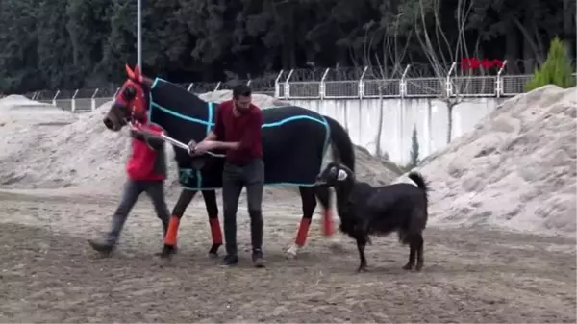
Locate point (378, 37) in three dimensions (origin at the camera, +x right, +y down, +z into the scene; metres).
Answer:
(3.53, -4.91, 42.09)

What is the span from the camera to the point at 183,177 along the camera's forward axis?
10.9 meters

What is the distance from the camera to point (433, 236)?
1403 cm

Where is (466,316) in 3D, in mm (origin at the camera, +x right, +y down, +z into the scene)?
(1336, 1159, 8031)

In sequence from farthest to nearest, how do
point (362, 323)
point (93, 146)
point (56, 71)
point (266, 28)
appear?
point (56, 71) → point (266, 28) → point (93, 146) → point (362, 323)

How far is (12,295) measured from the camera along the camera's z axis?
9000 millimetres

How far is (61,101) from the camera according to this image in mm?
51344

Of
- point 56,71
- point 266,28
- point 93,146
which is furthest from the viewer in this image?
point 56,71

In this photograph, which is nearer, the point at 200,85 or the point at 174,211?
the point at 174,211

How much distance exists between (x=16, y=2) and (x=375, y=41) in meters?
32.4

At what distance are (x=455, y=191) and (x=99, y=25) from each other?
42.3 metres

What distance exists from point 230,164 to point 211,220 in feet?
3.87

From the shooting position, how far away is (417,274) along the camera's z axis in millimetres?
9828

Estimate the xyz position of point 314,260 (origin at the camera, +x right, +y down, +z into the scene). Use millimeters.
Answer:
(279, 1033, 11297)

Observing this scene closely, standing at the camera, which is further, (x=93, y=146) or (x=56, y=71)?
(x=56, y=71)

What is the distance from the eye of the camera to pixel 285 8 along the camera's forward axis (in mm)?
46062

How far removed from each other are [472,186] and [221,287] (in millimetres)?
8825

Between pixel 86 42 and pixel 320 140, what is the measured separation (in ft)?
155

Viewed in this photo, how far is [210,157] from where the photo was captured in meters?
10.8

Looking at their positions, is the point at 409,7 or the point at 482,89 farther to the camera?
the point at 409,7

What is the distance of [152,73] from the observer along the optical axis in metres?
54.4

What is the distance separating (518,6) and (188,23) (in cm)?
1850

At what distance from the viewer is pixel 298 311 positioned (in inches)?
320
